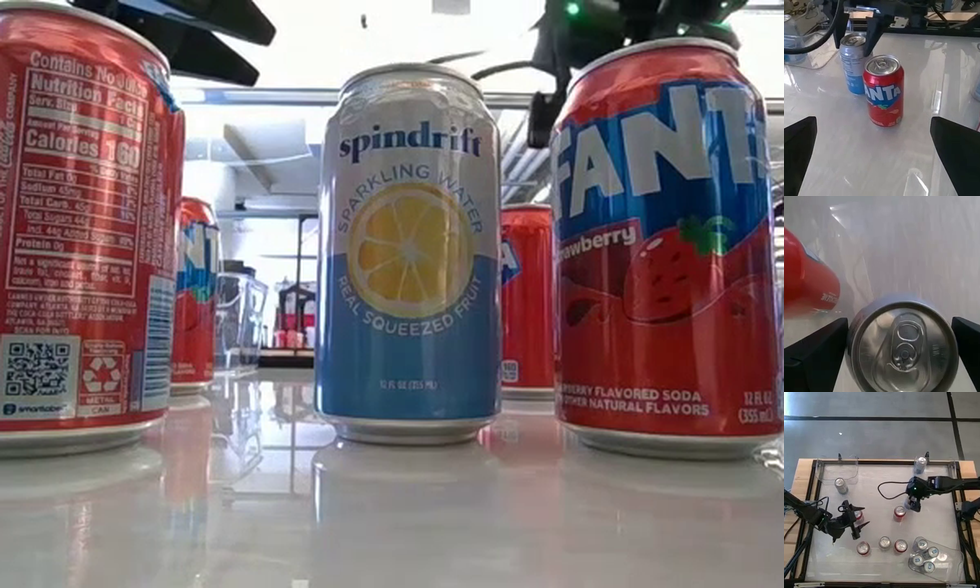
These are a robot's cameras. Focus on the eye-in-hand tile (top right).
[request] Right or left: which way to slide the gripper toward the Fanta can at 883,91?
[reply] Right.
[request] Sideways adjustment for the silver-blue can at 853,65? (Unit: millimetres)
[reply] Left by 23 millimeters.
